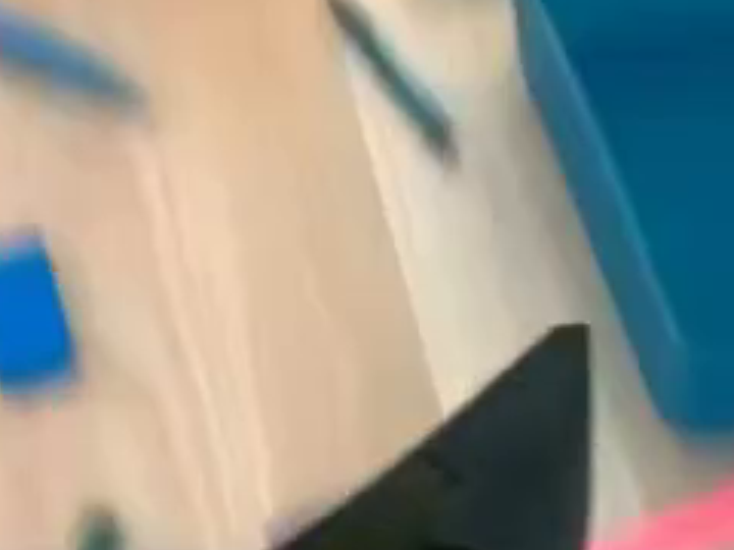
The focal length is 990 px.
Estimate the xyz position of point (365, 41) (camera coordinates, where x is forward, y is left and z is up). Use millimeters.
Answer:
(360, 0, 85)

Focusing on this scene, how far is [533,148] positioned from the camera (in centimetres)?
33.3

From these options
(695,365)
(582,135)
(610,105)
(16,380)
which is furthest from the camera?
(610,105)

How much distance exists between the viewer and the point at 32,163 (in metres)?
0.346

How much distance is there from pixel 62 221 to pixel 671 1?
22.3 centimetres

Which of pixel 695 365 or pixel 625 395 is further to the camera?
pixel 625 395

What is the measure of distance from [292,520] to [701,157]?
17.4cm

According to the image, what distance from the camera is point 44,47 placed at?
0.368 m

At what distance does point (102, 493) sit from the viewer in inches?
11.41

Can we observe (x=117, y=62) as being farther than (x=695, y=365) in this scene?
Yes

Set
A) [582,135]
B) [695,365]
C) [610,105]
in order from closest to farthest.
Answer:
[695,365] → [582,135] → [610,105]

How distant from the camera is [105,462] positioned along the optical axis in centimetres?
29.4

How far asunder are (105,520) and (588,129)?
163 millimetres

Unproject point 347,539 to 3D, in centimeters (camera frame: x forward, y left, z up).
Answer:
(6.4, 0.1, -1.6)

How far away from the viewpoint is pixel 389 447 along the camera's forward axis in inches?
11.32

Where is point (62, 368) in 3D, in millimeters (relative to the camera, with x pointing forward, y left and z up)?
(306, 82, -25)

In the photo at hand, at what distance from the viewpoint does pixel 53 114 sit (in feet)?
1.167

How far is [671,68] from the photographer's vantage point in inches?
13.49

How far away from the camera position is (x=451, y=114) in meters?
0.343

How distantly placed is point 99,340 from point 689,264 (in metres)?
0.179

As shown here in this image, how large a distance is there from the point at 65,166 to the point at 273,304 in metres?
0.087

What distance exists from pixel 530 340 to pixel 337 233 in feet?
0.233

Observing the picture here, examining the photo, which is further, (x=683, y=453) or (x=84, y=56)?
(x=84, y=56)
